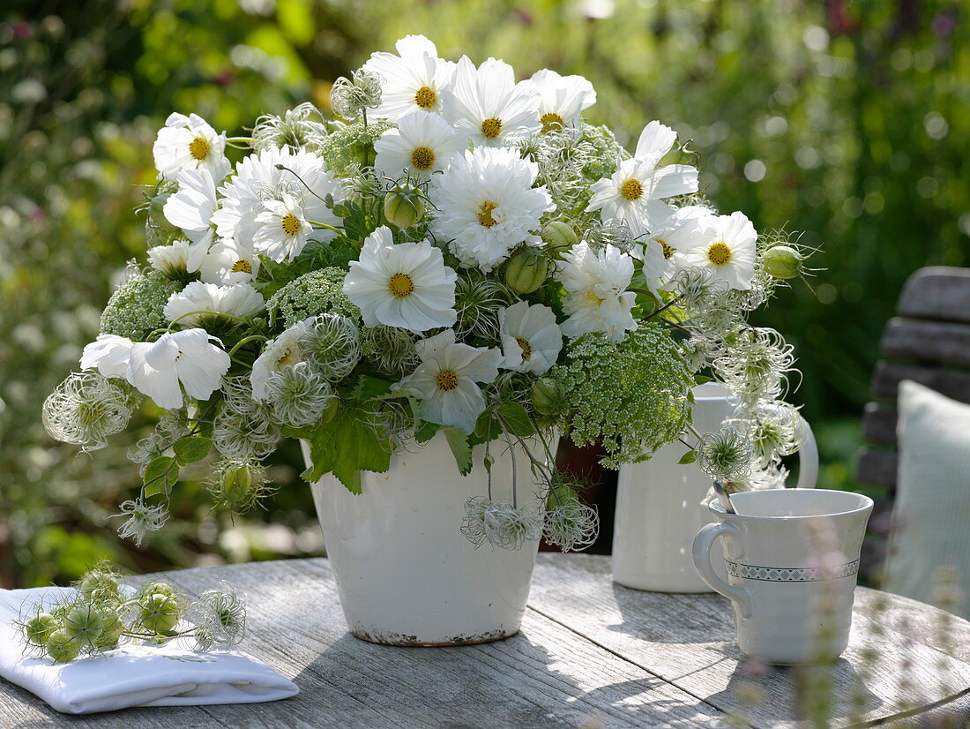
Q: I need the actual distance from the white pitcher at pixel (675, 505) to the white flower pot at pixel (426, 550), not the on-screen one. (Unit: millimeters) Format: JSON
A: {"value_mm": 222}
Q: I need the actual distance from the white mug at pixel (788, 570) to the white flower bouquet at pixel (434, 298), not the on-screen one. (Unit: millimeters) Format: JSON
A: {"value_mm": 266}
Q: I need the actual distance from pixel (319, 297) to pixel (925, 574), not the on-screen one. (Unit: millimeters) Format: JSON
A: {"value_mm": 723}
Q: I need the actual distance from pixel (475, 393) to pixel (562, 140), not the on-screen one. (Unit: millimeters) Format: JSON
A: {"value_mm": 163}
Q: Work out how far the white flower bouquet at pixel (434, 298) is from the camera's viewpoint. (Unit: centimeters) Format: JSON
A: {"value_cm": 99.3}
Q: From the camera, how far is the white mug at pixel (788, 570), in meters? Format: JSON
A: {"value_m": 1.054}
